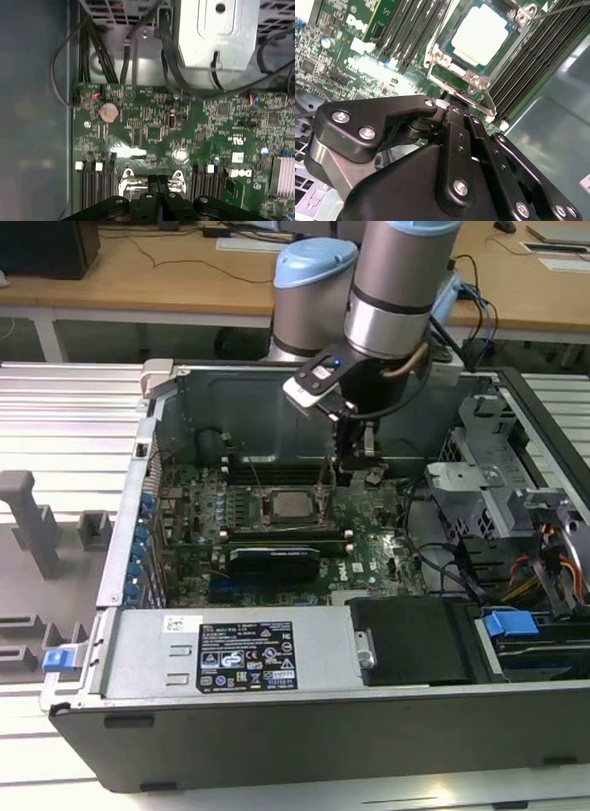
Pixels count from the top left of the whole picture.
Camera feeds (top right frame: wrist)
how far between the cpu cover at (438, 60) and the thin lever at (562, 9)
About 11.8 cm.

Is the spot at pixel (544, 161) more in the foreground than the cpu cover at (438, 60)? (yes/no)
yes

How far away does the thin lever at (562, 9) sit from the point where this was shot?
15.8 cm, roughly.

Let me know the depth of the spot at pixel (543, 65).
The spot at pixel (543, 65) sits about 19.0 cm away.

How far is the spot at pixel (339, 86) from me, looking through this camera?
I'd estimate 19.4 cm.

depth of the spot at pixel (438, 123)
Roughly 11.8 cm.

